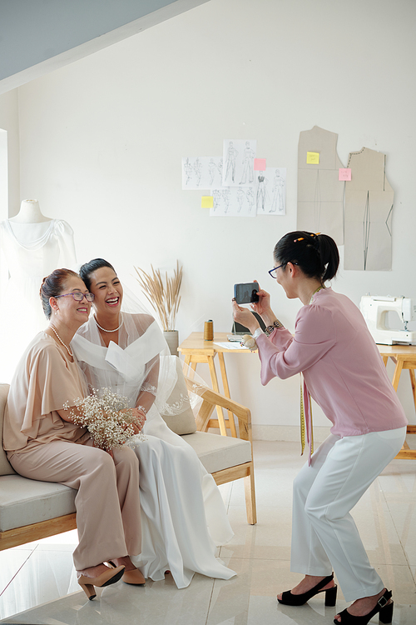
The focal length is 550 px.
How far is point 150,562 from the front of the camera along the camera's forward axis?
235 centimetres

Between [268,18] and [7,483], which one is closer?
[7,483]

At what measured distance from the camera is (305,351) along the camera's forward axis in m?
1.96

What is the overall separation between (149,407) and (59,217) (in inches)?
99.6

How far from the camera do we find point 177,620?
6.80 feet

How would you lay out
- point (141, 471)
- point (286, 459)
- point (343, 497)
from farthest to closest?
1. point (286, 459)
2. point (141, 471)
3. point (343, 497)

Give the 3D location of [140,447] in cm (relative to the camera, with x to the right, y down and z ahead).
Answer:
(-30, 59, 240)

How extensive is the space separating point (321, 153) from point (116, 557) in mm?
3413

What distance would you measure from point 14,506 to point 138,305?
3.89 ft

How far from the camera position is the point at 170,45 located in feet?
14.6

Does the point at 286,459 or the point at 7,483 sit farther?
the point at 286,459

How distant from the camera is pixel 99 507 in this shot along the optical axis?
212 centimetres

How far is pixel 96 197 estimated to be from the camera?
15.1 feet

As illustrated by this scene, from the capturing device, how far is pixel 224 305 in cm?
457

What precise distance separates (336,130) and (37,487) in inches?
139

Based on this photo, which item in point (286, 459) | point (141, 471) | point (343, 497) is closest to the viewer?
point (343, 497)

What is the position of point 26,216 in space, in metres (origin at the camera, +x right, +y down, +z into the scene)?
(-1.21, -0.64, 3.67)

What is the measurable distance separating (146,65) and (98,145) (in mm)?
755

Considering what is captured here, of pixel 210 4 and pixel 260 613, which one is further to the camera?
pixel 210 4

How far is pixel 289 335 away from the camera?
2.33m

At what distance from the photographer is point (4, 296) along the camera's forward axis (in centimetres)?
353

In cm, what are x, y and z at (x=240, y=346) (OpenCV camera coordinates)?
(24, 24, 395)

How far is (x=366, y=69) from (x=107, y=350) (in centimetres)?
321
